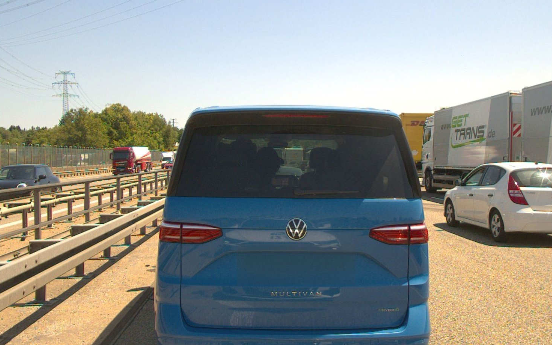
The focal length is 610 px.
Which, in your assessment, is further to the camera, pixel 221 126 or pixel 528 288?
pixel 528 288

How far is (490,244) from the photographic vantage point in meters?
11.1

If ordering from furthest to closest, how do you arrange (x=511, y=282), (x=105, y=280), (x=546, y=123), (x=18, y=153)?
(x=18, y=153) > (x=546, y=123) > (x=511, y=282) > (x=105, y=280)

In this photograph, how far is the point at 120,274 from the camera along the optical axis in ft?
24.7

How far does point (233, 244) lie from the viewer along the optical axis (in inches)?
148

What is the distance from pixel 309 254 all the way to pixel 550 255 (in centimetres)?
747

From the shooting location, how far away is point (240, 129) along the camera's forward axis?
3.87 m

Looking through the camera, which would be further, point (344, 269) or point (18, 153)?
point (18, 153)

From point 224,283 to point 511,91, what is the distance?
59.5 ft

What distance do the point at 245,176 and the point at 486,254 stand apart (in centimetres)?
721

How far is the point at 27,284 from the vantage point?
4640mm

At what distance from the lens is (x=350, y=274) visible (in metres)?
3.80

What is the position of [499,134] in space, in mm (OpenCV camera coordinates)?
(7551, -1228, 20520)

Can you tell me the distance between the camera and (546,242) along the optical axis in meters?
11.5

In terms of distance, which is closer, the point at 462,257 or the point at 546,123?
the point at 462,257

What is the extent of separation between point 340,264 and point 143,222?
603 centimetres

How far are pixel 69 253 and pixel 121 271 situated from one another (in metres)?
2.09

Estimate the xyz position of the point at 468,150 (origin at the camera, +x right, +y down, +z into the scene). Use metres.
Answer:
(7.47, -0.82, 23.64)

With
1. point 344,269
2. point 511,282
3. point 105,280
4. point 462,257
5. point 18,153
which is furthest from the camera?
point 18,153

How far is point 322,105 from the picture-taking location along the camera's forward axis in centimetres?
432

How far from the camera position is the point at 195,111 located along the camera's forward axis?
161 inches

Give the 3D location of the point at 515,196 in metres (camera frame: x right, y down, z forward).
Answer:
(4.45, 0.43, 11.30)

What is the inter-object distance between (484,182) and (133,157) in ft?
213
